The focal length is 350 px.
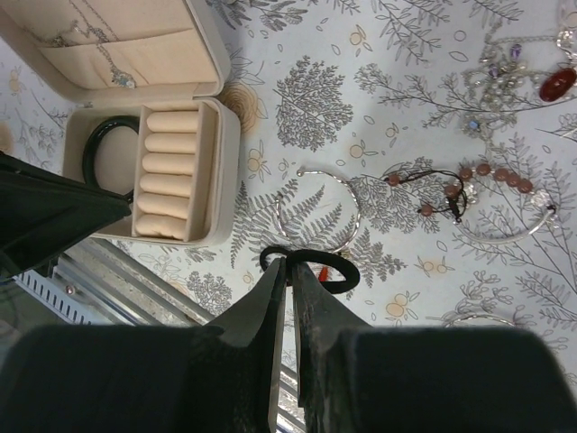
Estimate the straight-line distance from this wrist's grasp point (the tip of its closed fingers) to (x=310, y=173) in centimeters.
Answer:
12.5

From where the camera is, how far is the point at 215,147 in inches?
10.21

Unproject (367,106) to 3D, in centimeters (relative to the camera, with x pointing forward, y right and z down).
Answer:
(23.5, 5.1, -7.6)

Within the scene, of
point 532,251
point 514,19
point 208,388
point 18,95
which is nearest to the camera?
point 208,388

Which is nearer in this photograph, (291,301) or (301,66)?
(301,66)

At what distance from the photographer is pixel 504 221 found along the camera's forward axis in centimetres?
22.4

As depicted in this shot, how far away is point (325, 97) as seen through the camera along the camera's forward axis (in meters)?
0.24

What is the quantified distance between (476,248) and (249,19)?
0.22 metres

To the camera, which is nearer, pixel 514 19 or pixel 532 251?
pixel 514 19

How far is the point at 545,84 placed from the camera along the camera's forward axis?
19.4 centimetres

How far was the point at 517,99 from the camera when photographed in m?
0.20

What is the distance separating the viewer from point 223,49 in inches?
9.43

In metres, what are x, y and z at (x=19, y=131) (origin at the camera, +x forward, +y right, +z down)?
(0.362, -0.283, -0.093)

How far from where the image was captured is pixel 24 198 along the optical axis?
0.22 m

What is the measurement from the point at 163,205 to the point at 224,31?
0.453 ft

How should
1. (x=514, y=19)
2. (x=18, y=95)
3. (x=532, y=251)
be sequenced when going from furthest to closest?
(x=18, y=95) > (x=532, y=251) > (x=514, y=19)

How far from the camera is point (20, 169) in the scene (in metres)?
0.22

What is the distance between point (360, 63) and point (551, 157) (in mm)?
129

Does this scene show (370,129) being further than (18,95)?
No

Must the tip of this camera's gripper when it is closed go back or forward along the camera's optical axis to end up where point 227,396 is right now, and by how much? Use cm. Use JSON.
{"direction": "back", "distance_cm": 10.7}

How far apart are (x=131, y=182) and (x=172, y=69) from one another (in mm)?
119

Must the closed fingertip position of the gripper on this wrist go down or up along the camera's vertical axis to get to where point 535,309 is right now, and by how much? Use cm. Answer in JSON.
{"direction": "down", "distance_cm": 4.1}

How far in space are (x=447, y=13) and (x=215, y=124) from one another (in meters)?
0.17

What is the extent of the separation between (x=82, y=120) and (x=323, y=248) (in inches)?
9.10

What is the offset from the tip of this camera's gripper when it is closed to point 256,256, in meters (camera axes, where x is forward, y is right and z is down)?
(0.149, -0.029, 0.012)

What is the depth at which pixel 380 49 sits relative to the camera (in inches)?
8.80

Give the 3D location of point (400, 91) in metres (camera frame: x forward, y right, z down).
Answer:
(0.226, 0.070, -0.083)
